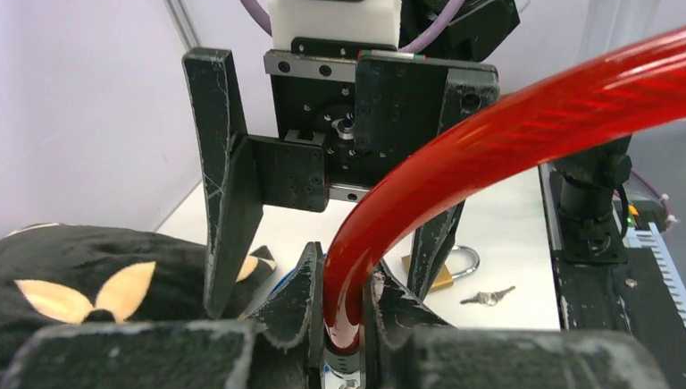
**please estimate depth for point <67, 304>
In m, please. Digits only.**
0.396

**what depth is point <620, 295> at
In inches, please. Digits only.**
17.0

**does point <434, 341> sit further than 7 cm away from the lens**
nope

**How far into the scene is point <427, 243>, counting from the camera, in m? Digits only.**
0.168

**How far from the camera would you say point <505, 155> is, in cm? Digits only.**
6.5

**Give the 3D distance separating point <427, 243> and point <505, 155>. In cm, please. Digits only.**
10.7

